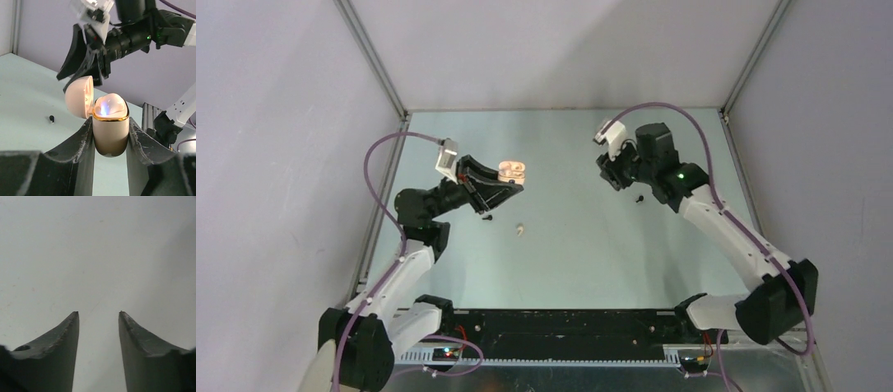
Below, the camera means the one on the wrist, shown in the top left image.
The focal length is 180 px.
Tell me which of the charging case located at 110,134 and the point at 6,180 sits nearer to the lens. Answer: point at 6,180
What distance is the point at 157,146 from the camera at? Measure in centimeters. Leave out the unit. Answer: 8.2
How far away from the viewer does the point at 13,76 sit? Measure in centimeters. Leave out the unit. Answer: 74.4
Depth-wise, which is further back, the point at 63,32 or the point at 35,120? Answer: point at 63,32
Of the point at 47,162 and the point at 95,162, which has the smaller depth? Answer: point at 47,162
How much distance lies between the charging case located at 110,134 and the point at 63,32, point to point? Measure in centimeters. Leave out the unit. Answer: 83.1
